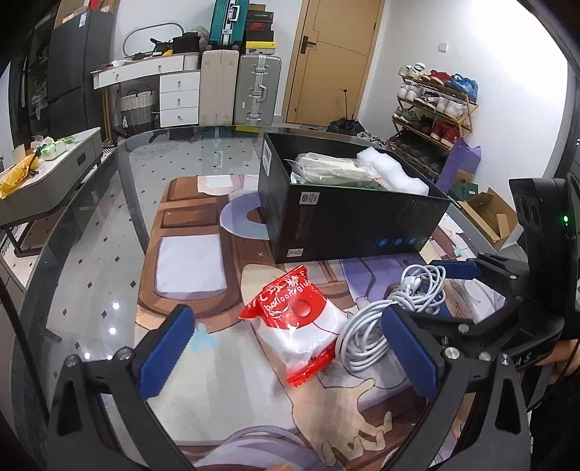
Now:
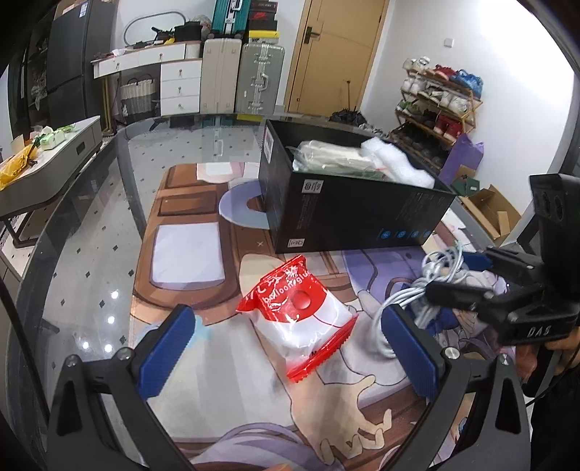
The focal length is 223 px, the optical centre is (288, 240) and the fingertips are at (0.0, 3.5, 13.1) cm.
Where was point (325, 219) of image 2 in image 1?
[322, 229]
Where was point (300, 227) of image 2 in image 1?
[298, 237]
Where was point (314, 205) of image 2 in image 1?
[312, 216]
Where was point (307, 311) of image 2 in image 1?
[307, 318]
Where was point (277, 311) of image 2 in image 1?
[278, 318]
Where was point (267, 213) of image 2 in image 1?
[267, 224]
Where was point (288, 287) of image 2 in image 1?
[289, 296]
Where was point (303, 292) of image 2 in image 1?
[303, 300]
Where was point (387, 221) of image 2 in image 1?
[384, 229]
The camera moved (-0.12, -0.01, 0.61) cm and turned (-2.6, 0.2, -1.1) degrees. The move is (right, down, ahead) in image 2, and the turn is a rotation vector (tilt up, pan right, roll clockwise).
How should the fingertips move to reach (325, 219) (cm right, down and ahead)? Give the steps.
In image 1: (322, 229)
Lens distortion: small
Without the rotation = (322, 229) rotated by (2.6, -0.2, 1.1) degrees = (322, 219)
Disparity in x = 322 - 325 = -3 px, too small to triangulate
Estimated depth ~ 16.1 cm
Right of the camera = (x - centre x) * depth / focal length = (325 - 288) * 16.1 / 223 = 2.7 cm
Down from the camera = (y - centre y) * depth / focal length = (219 - 240) * 16.1 / 223 = -1.5 cm
From the fingertips = (right, down, depth) - fingertips = (2.7, -1.5, 16.1) - (0.0, 3.5, 13.1) = (2.7, -5.0, 3.0) cm
Between the fingers? no
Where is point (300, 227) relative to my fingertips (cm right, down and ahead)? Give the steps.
In image 1: (298, 237)
Lens distortion: small
Without the rotation = (298, 237) rotated by (2.6, -0.2, 1.1) degrees = (297, 227)
Disparity in x = 297 - 300 = -3 px, too small to triangulate
Estimated depth ~ 16.2 cm
Right of the camera = (x - centre x) * depth / focal length = (300 - 288) * 16.2 / 223 = 0.9 cm
Down from the camera = (y - centre y) * depth / focal length = (227 - 240) * 16.2 / 223 = -0.9 cm
From the fingertips = (right, down, depth) - fingertips = (0.9, -0.9, 16.2) - (0.0, 3.5, 13.1) = (0.9, -4.4, 3.1) cm
Between the fingers? no
